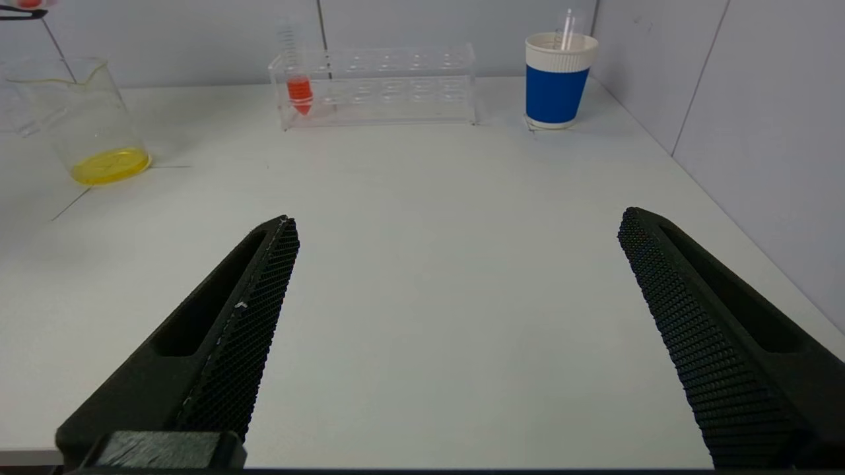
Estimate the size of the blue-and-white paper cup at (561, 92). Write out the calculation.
True size ≈ 8.7 cm
Edge pixels: (561, 49), (561, 128)
Size in the image = 128 − 49 = 79 px
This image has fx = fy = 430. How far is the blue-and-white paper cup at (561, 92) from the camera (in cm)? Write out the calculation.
Depth = focal length × true size / size in the image = 430 × 8.7 / 79 = 47.4 cm
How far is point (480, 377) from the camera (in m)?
0.245
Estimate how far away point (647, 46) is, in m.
0.485
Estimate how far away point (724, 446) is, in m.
0.073
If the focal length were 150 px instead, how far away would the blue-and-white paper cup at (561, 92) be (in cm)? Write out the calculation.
Depth = focal length × true size / size in the image = 150 × 8.7 / 79 = 16.5 cm
